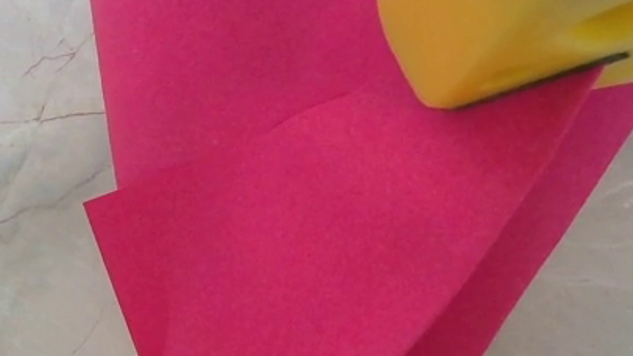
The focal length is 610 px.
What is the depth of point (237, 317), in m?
0.10
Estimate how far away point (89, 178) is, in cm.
11.6
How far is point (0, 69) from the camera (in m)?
0.12
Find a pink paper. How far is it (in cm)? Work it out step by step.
Location: (323, 244)
Edge pixels: (121, 181), (604, 167)
Apparent size = √((604 − 121)² + (181 − 167)²) = 483 px
Actual size ≈ 8.3 cm
Distance = focal length × actual size ÷ apparent size = 610 × 8.3 ÷ 483 = 10.5 cm
